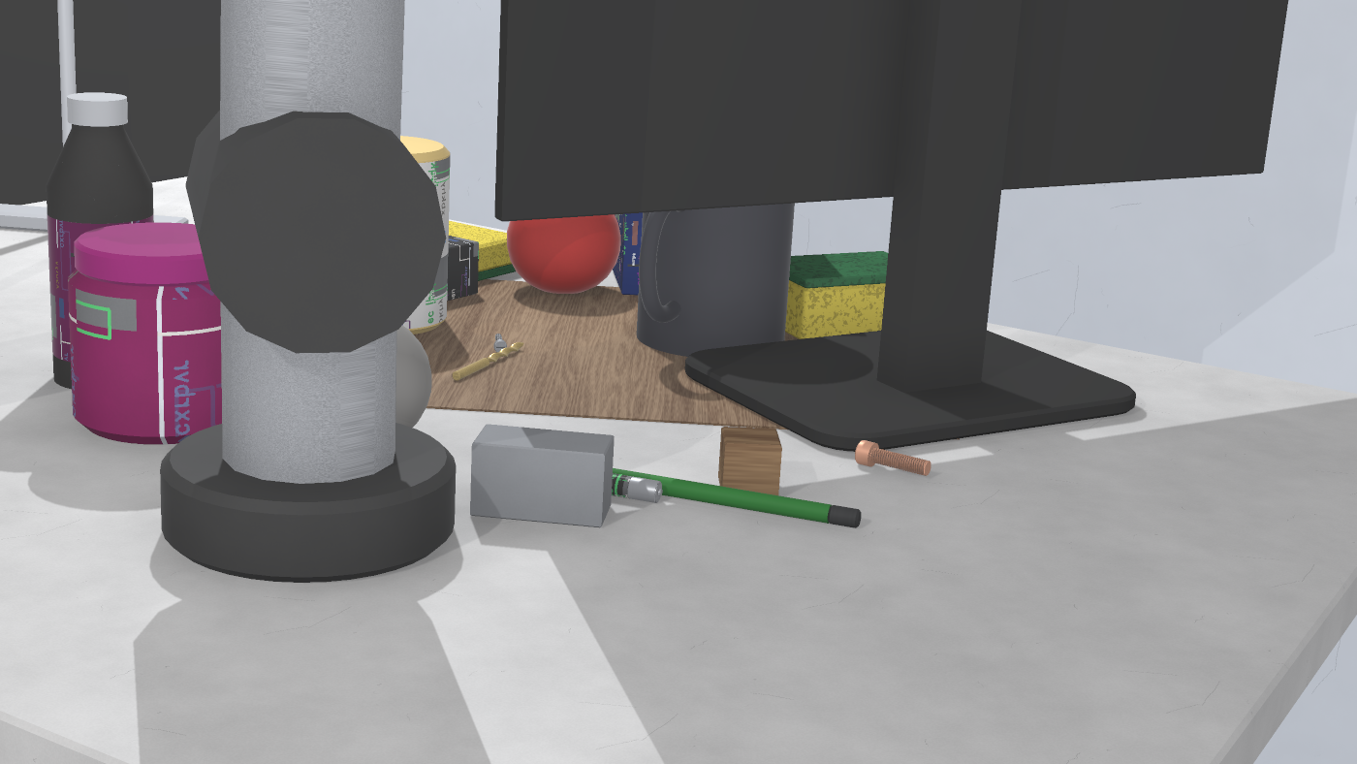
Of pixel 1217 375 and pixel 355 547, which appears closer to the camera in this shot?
pixel 355 547

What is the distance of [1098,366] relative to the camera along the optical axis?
115.8cm

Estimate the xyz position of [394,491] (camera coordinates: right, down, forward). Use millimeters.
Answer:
(-118, 45, 779)

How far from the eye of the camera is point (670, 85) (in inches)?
37.06

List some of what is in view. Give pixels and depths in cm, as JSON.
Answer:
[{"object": "block", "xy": [750, 460], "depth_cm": 89.1}, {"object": "monitor", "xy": [882, 132], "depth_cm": 101.8}]

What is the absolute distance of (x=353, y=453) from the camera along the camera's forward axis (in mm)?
787

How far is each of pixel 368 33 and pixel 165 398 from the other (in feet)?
0.844

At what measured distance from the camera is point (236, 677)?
68.5 cm

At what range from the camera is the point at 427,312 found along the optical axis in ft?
3.724

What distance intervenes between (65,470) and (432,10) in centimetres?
90.2

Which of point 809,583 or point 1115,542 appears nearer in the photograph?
point 809,583

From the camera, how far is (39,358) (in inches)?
41.36

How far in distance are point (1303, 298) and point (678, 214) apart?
0.513 m

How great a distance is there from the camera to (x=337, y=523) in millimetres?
763

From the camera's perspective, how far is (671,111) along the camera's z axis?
946mm

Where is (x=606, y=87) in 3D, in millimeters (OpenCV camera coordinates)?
(-35, -144, 923)

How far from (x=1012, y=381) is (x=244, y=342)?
18.79 inches

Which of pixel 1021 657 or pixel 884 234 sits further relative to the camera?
pixel 884 234
